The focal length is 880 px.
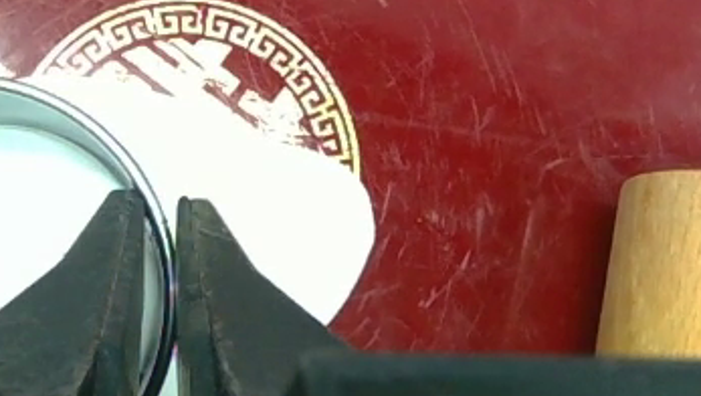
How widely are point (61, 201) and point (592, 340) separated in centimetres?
10.7

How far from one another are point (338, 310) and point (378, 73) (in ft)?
0.157

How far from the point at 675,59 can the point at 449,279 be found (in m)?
0.067

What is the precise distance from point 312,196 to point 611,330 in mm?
57

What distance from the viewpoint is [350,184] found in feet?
0.582

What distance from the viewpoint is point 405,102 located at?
7.16 inches

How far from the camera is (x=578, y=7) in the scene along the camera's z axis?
0.192 metres

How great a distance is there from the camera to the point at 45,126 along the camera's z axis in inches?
6.34

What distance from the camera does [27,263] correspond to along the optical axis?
0.525 ft

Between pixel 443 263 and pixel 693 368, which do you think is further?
pixel 443 263

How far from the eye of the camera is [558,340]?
184mm

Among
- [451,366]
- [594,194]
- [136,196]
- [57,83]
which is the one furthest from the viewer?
[594,194]

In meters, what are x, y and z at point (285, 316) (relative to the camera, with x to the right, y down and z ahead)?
(-0.007, 0.012, 0.094)

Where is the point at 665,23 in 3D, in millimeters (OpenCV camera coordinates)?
(64, -37, 195)

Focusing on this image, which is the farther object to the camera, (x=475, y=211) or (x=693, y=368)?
(x=475, y=211)

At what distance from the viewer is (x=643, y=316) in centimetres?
15.9

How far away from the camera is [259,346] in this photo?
8.4 centimetres

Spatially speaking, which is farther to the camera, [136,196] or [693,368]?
[136,196]

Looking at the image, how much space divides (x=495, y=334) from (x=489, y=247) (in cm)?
1.7

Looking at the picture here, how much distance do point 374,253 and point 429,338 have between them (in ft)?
0.062

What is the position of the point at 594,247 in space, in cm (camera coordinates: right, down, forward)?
(4.7, 0.9, 18.8)

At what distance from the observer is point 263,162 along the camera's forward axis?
17.4 cm

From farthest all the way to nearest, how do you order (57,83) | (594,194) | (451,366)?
(594,194) → (57,83) → (451,366)
